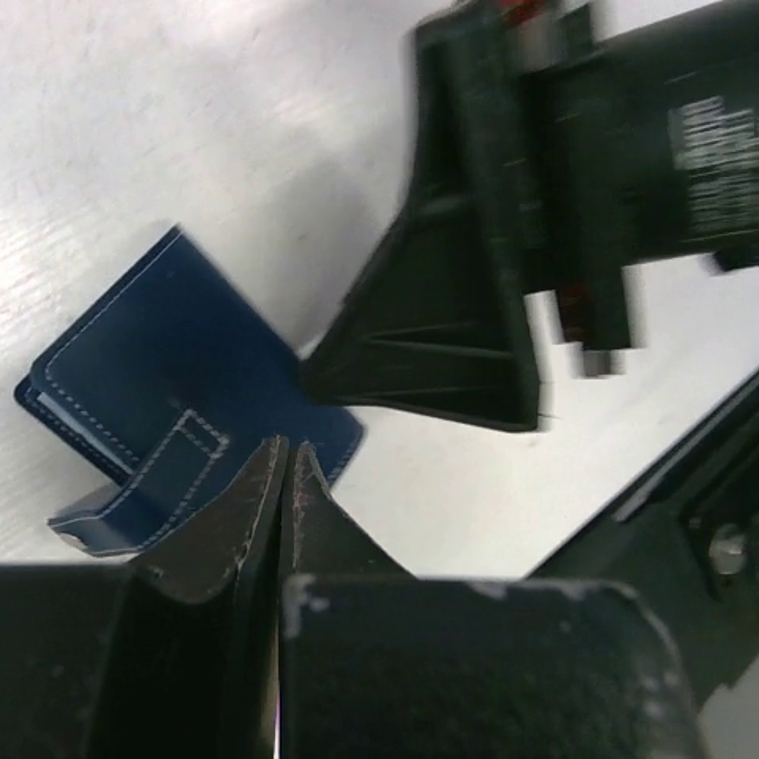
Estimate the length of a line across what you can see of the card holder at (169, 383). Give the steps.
Real span ≈ 9.8 cm
Opposite edges: (60, 533), (275, 334)
Span in pixels = √((275 - 60)² + (533 - 334)²) = 293 px
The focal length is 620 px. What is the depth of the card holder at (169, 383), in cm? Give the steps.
Distance from the camera = focal length × real span / span in pixels = 620 × 9.8 / 293 = 20.7 cm
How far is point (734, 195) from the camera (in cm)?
13.4
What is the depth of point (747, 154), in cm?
12.9
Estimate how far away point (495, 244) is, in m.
0.137
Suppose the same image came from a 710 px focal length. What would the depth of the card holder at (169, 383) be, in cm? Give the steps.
Distance from the camera = focal length × real span / span in pixels = 710 × 9.8 / 293 = 23.7 cm
